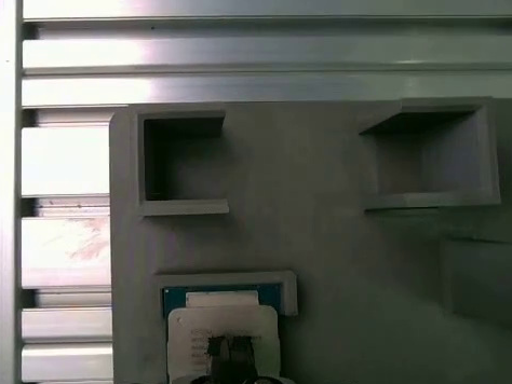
(1) In the real world, how wide is the grey holder block near (432,146)?
[a] 10.3 cm [b] 4.8 cm [c] 2.2 cm [d] 1.0 cm
Solution: [b] 4.8 cm
(2) distance from camera to the grey holder block near (432,146)?
[a] 29.6 cm [b] 10.3 cm [c] 17.5 cm [d] 50.1 cm
Solution: [c] 17.5 cm
